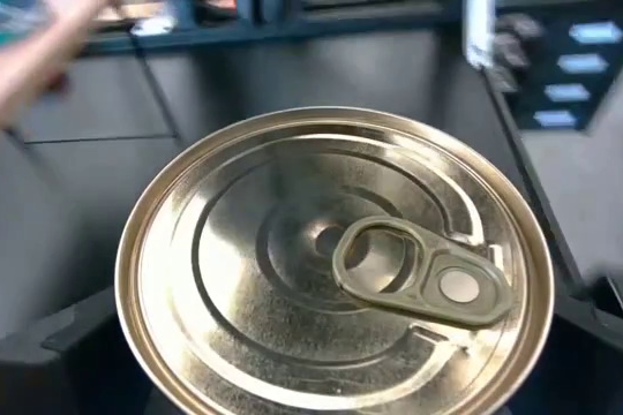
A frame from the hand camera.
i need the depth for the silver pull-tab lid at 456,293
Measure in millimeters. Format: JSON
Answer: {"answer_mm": 72}
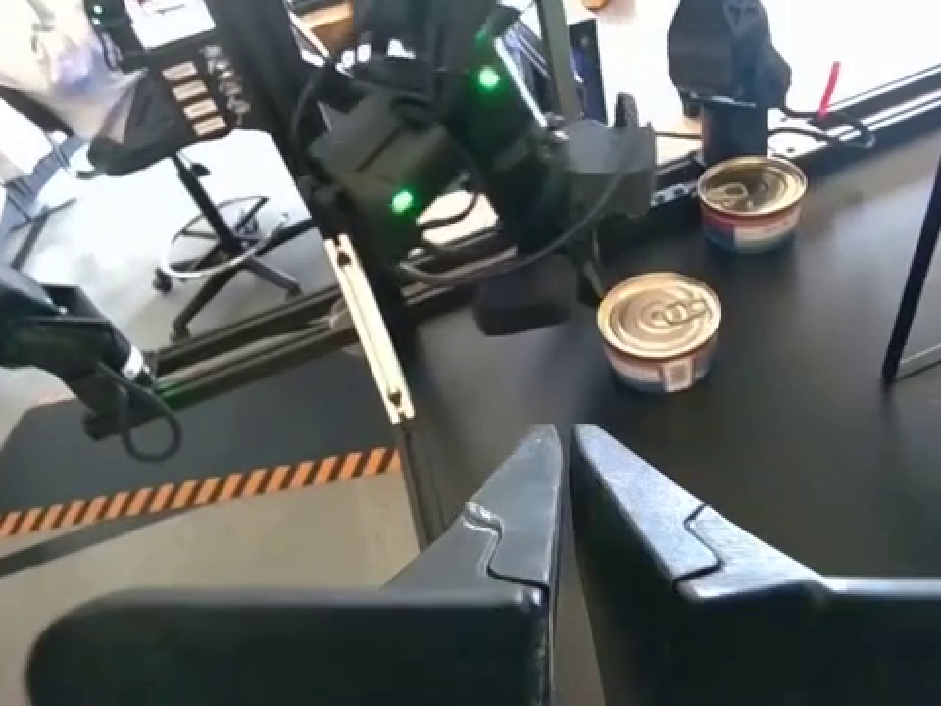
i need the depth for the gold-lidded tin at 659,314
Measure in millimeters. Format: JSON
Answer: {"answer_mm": 458}
